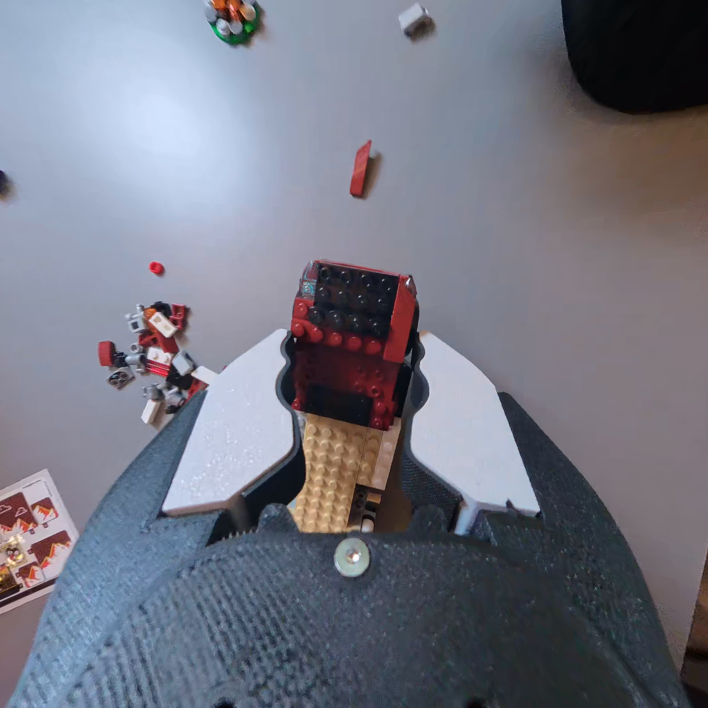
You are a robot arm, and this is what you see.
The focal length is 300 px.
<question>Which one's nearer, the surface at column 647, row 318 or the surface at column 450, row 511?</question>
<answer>The surface at column 450, row 511</answer>
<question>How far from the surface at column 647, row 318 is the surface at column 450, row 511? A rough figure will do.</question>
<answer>0.21 m</answer>
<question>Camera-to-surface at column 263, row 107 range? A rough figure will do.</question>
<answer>0.19 m</answer>
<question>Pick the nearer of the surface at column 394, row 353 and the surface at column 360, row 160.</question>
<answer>The surface at column 394, row 353</answer>
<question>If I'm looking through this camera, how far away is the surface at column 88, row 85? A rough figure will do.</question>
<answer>0.20 m</answer>
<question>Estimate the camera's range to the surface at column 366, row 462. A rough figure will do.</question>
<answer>0.15 m</answer>
